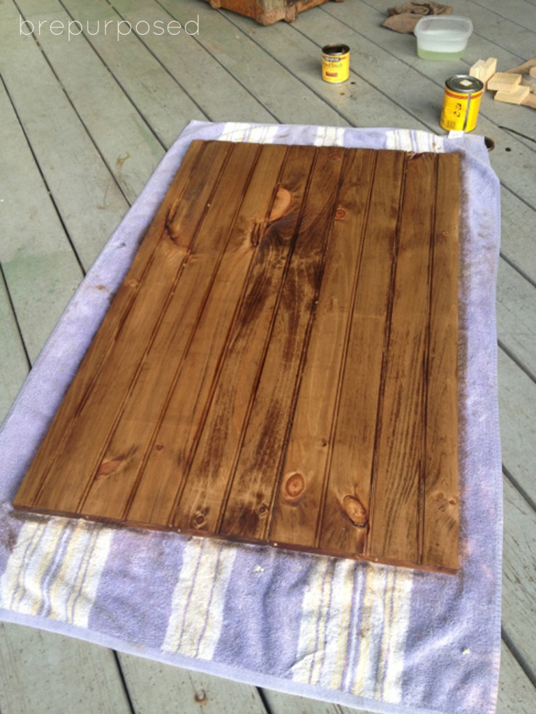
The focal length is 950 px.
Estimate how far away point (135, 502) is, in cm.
148.3
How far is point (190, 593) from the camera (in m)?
1.443
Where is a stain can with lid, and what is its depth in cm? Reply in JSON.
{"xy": [460, 102], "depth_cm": 201.3}
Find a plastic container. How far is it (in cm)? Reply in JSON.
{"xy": [442, 36], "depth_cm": 228.0}
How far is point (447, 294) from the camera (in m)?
1.676
